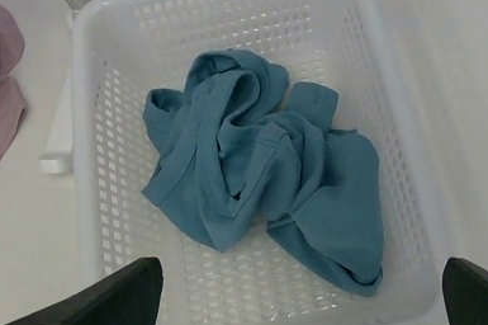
**Question:** How much left-right adjustment before the fingers are lined up with the white basket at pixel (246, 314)?
Options: left by 2.0 inches | right by 2.0 inches
**Answer:** left by 2.0 inches

**Question:** Project the fingertip-to-white basket vector onto the approach axis: how long is it?
Options: 3.3 inches | 5.2 inches
**Answer:** 5.2 inches

